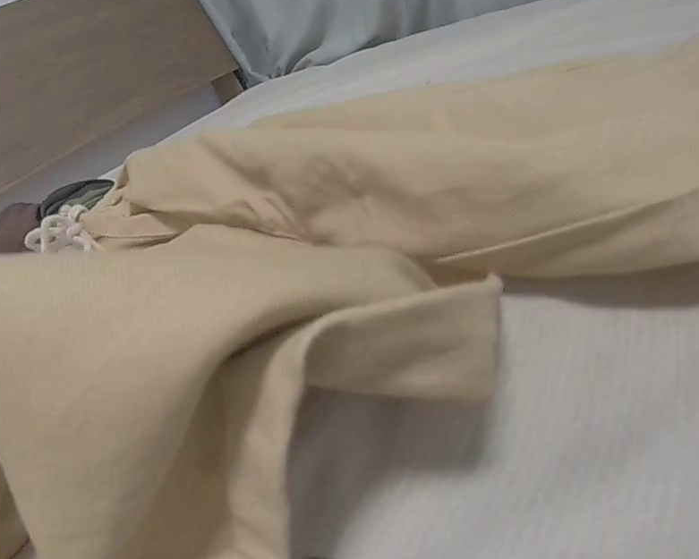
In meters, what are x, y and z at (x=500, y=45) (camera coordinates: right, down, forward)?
(0.171, -0.240, 0.488)

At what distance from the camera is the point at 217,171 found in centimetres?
22.7

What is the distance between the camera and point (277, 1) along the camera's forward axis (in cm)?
116.7

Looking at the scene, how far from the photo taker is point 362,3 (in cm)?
108.8

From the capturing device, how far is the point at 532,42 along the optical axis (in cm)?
45.3

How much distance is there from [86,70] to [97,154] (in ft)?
0.694

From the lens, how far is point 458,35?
74.1 centimetres

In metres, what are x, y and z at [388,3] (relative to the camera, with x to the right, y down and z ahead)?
(0.130, -0.634, 1.056)

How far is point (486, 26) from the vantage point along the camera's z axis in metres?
0.706

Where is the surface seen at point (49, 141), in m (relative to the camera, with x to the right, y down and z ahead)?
(-0.618, -0.322, 0.845)

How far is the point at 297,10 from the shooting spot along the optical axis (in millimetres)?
1167

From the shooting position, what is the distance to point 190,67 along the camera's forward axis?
1.181 metres

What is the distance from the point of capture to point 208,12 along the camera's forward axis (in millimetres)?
1226
